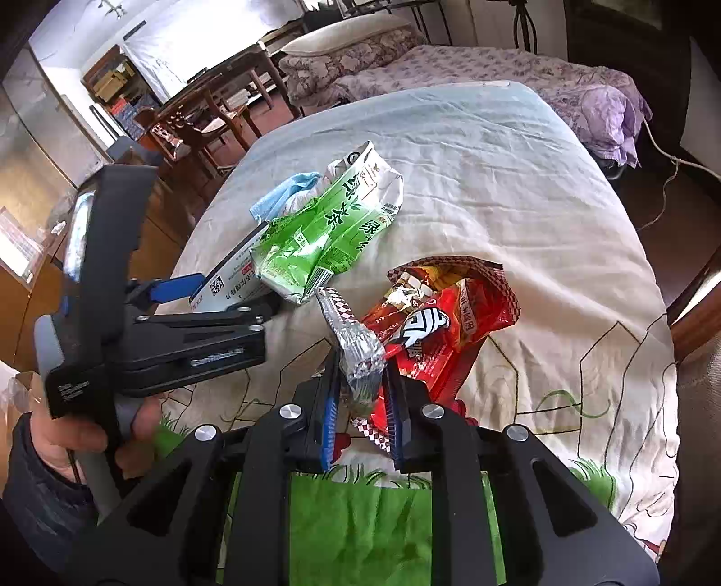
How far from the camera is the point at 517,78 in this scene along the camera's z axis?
2.083ft

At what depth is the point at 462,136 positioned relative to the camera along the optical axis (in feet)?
0.753

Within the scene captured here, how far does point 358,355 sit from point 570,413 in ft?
0.366

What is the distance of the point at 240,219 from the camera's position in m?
0.286

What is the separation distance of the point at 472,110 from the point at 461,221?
178mm

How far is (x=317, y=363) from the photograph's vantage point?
0.162 meters

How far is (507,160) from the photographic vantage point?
0.195m

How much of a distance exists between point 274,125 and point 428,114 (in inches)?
83.41

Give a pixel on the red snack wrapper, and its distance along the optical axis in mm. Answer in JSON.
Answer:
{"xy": [432, 325], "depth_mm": 116}

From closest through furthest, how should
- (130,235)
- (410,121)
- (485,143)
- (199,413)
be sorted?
(130,235), (199,413), (485,143), (410,121)

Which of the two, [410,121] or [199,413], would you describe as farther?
[410,121]

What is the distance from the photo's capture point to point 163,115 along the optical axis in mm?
853

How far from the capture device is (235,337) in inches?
4.85

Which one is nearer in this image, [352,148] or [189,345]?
[189,345]

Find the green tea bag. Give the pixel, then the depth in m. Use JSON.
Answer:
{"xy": [333, 235], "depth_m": 0.177}

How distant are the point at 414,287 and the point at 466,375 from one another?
2.07 inches

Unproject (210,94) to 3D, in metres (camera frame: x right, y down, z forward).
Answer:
(-0.702, -0.896, 0.909)

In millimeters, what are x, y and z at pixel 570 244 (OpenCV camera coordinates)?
(134, -28, 140)

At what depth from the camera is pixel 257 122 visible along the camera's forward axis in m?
2.153
